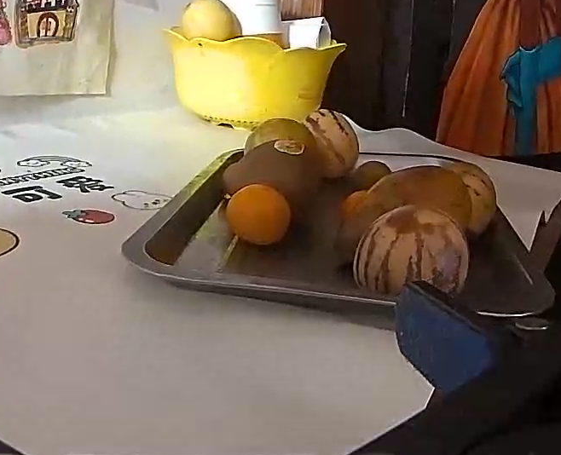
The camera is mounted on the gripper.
**From the camera, how far is the surface at (324, 139) (inches)? A rough figure will do. Reply in plain English.**
Measured from the camera, the surface at (324, 139) is 19 inches away.

**Compared with the surface at (8, 344), is the surface at (465, 406) closer to the camera?**
yes

**How far does the camera sit from the surface at (519, 221) (inches)? A rough figure will do. Reply in plain English.**
From the viewpoint of this photo, the surface at (519, 221) is 17 inches away.

**What's the z-distance of the surface at (61, 279) from the camera (inches)? A rough figure will do. Reply in plain English.**
The range from the camera to the surface at (61, 279) is 11 inches.

